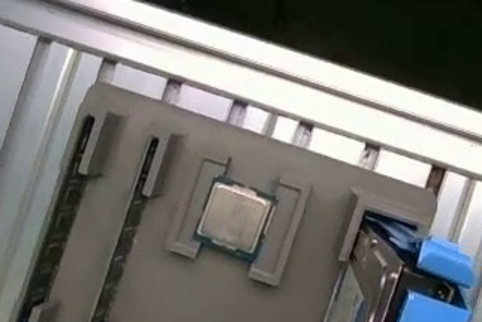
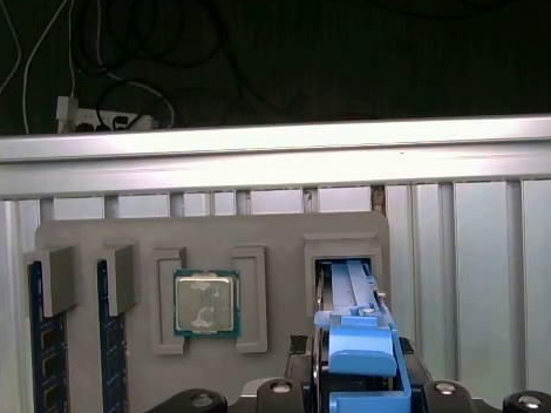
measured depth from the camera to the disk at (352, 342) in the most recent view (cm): 12.3
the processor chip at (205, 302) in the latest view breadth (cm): 3.6
